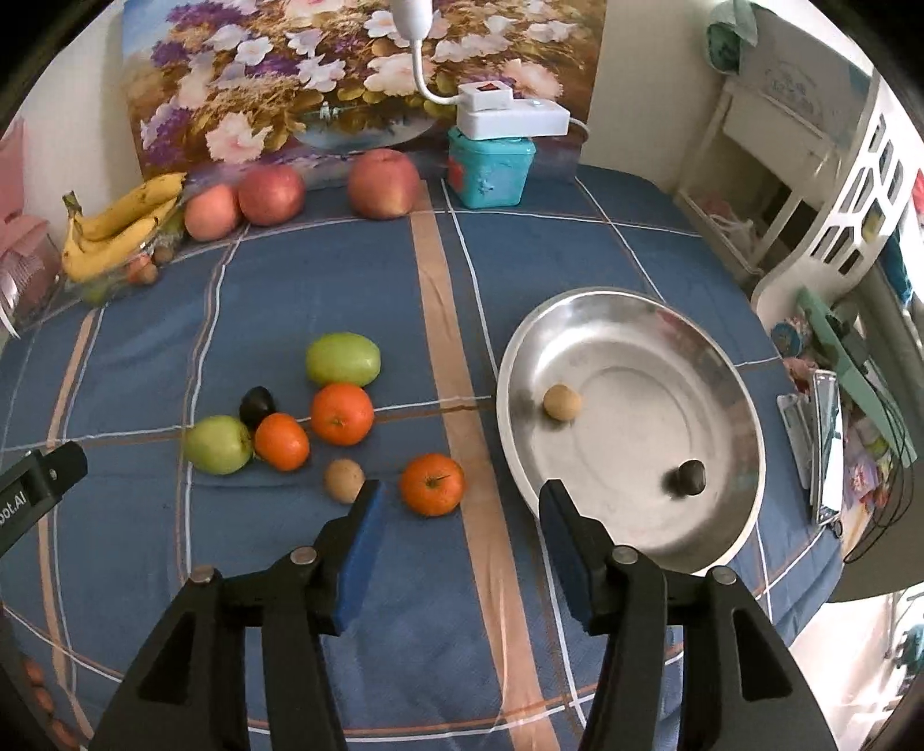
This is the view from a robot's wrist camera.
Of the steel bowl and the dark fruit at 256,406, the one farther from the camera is the steel bowl.
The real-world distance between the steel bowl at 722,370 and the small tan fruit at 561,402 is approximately 16.8 cm.
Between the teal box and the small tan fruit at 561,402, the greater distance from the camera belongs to the teal box.
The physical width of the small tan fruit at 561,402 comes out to 2.8 cm.
